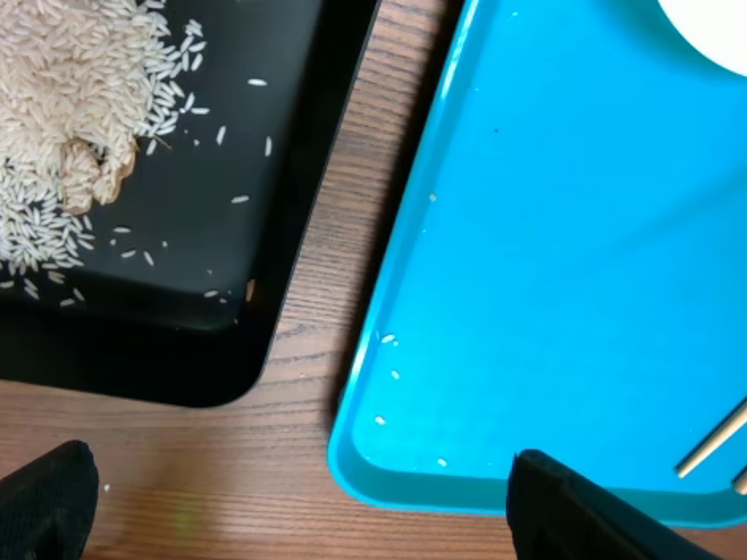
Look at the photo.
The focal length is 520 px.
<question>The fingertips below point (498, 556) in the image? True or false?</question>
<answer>False.</answer>
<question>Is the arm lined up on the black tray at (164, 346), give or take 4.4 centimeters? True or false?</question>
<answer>false</answer>
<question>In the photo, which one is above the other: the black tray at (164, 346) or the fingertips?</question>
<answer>In the photo, the black tray at (164, 346) is above the fingertips.</answer>
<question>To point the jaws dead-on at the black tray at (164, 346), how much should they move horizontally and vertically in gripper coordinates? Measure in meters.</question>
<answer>Move 0.061 meters left and 0.051 meters down.</answer>
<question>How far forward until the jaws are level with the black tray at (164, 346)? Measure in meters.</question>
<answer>It's 0.121 meters.</answer>
